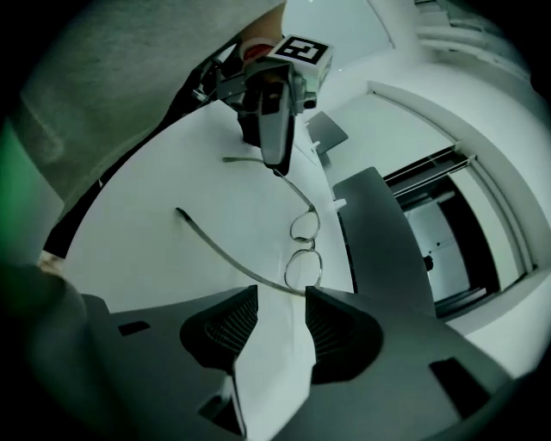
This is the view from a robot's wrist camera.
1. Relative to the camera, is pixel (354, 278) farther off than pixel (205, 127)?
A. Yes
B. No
A
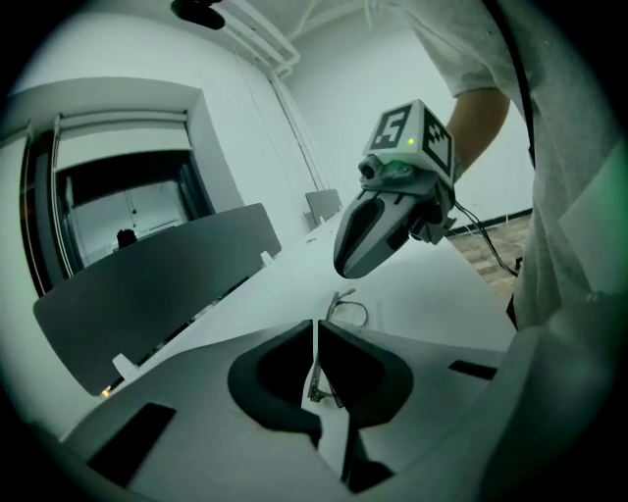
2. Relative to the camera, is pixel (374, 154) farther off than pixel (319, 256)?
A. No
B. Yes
A
